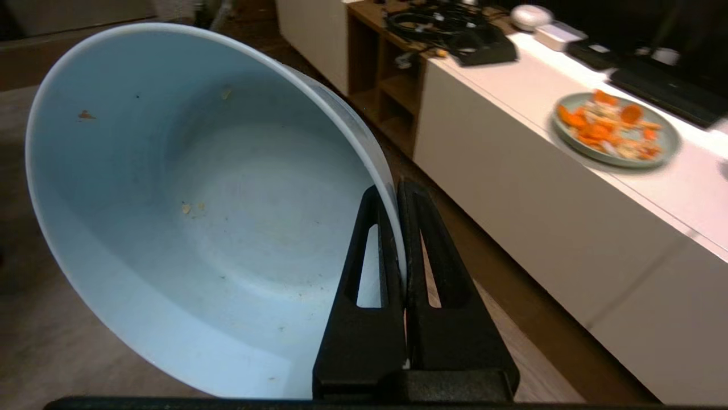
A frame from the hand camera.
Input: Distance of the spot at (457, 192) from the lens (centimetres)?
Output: 92.2 cm
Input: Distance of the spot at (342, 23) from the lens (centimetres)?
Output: 112.6 cm
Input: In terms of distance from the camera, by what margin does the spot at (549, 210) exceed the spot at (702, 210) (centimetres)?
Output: 15.7 cm
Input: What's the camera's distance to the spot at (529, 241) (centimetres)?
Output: 76.2 cm
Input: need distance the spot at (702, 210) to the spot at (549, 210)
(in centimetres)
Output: 21.1 cm
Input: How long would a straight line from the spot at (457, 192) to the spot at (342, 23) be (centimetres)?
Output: 64.2 cm
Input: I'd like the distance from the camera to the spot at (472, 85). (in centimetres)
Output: 74.3 cm
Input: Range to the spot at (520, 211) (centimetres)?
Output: 75.0 cm
